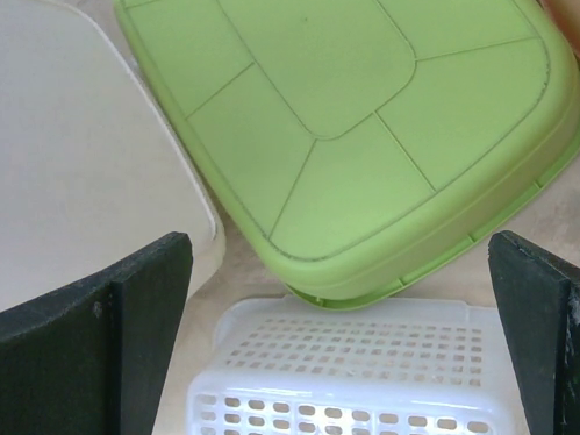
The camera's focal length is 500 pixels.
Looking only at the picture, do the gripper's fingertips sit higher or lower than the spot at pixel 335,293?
higher

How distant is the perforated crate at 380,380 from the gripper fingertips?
17.1 cm

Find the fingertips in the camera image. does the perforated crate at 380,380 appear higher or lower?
lower

